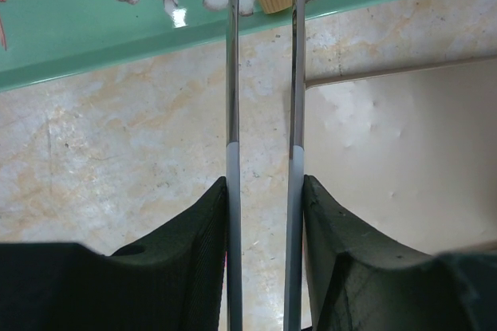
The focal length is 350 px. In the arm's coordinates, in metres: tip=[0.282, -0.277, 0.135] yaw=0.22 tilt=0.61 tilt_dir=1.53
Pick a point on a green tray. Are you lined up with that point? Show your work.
Green tray: pixel (76, 31)
Where the gripper would land if lowered straight down: (239, 122)
Gap right in the picture ≈ -0.105 m
Gap up in the picture ≈ 0.065 m
Picture right, in the arm's axes = (cos(yaw), sin(yaw)) = (cos(0.22), sin(0.22)) = (0.976, 0.218)
Picture up, in the arm's axes = (-sin(yaw), cos(yaw)) = (-0.218, 0.976)
Move = gap right * picture right + gap up * picture up = -0.105 * (0.976, 0.218) + 0.065 * (-0.218, 0.976) = (-0.117, 0.041) m
New position = tip + move = (0.282, -0.277) + (-0.117, 0.041) = (0.165, -0.236) m
Distance to move = sqrt((-0.117)^2 + 0.041^2) = 0.124 m
Lined up (within 0.02 m)? 0.124 >= 0.02, so no
